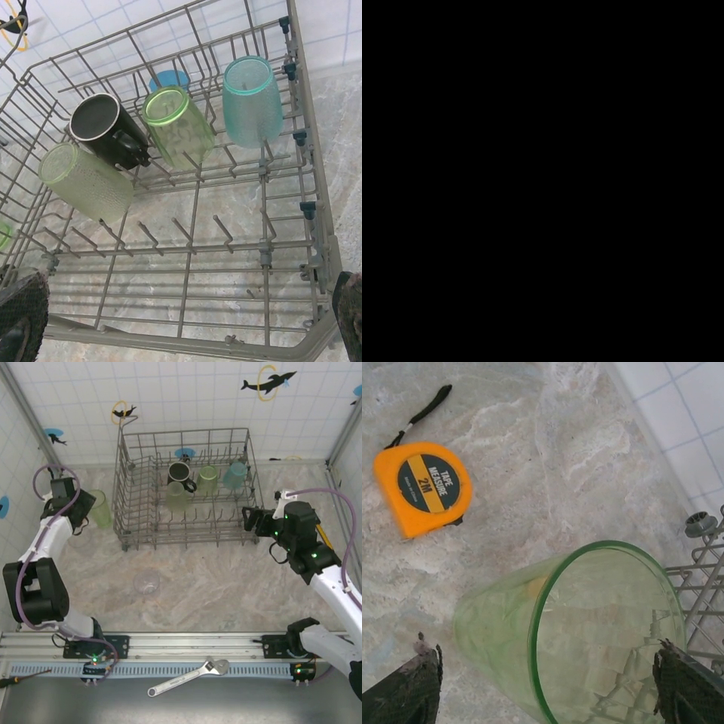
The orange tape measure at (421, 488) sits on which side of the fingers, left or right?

left

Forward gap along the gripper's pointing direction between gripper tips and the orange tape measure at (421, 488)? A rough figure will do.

136 mm

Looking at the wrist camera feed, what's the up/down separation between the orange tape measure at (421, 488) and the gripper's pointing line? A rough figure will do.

up 18 mm

